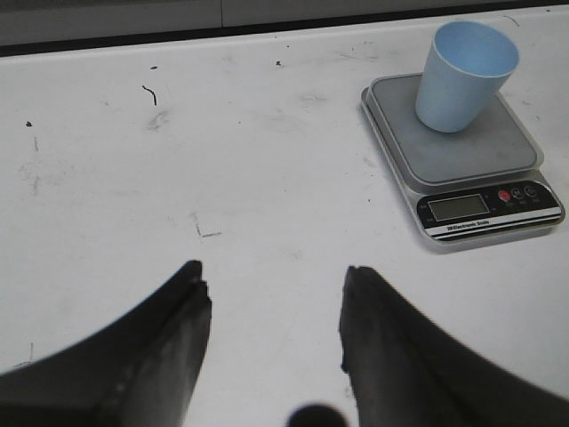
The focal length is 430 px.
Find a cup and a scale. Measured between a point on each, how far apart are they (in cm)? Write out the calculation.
Cup: pixel (471, 60), depth ≈ 40.9 cm
Scale: pixel (475, 190), depth ≈ 41.6 cm
Offset across the image ≈ 12.2 cm
Depth offset = 41.6 − 40.9 = 0.7 cm
Straight-line distance = √(offset across the image² + depth offset²) = √(12.2² + 0.7²) = 12.2 cm
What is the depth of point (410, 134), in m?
0.430
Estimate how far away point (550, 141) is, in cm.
49.2
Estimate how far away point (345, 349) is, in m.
0.121
